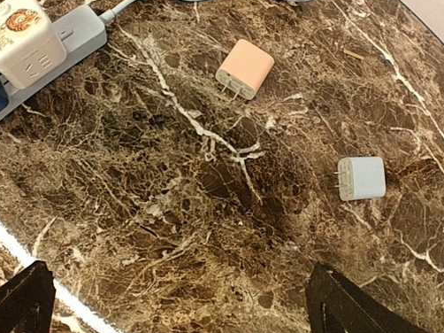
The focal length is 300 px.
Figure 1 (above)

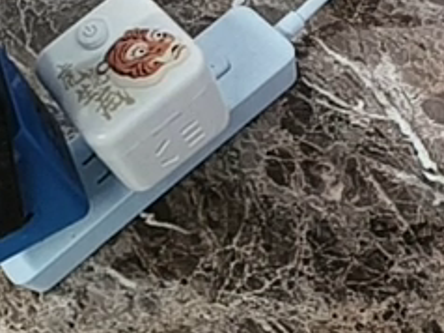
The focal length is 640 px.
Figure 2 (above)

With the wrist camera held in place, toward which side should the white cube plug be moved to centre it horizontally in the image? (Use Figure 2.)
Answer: right
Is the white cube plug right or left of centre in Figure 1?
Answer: right
